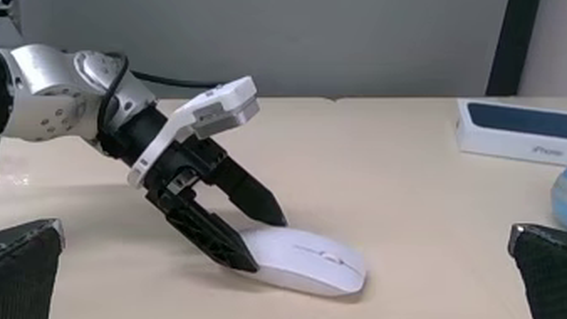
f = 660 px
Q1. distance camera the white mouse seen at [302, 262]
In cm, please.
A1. About 47.6 cm.

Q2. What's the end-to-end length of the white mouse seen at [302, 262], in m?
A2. around 0.088 m

